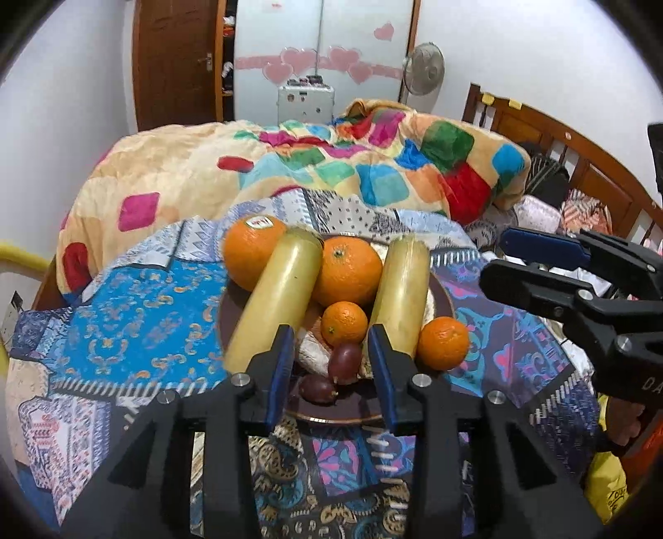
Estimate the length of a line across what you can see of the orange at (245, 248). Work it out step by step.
Actual size ≈ 5.7 cm
Endpoints: (230, 278), (264, 215)
Size in pixels = √((264 − 230)² + (278 − 215)²) = 72 px
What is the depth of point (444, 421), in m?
0.06
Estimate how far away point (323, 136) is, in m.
0.86
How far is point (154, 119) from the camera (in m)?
1.66
